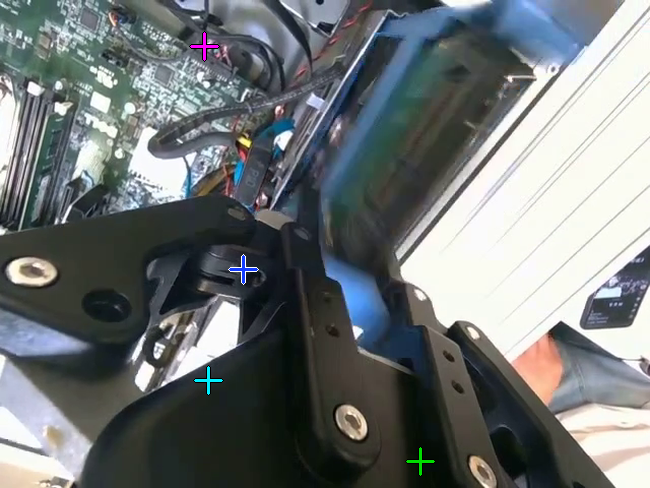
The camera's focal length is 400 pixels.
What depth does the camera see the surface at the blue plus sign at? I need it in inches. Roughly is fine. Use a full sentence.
From the lens, the surface at the blue plus sign is about 4 inches away.
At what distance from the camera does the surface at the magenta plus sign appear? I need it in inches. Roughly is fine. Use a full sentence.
The scene depth at the surface at the magenta plus sign is 11 inches.
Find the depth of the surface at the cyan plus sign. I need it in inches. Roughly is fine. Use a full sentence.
In camera coordinates, the surface at the cyan plus sign has a depth of 3 inches.
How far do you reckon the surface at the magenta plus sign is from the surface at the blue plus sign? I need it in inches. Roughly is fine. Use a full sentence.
A straight line from the surface at the magenta plus sign to the surface at the blue plus sign would be 10 inches long.
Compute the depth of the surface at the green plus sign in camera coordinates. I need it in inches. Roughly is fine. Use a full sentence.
The picture puts the surface at the green plus sign at a depth of 3 inches.
